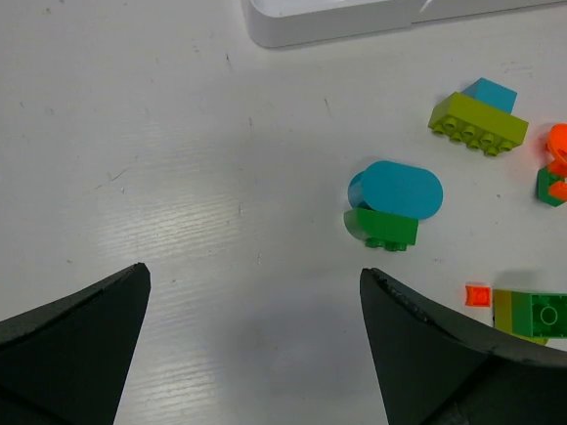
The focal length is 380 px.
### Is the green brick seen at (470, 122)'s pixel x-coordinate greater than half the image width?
yes

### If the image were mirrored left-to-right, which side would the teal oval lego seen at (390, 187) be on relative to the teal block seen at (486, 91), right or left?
right

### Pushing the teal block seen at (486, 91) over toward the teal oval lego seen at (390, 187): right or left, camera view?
left

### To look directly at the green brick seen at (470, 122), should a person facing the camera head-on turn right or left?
left

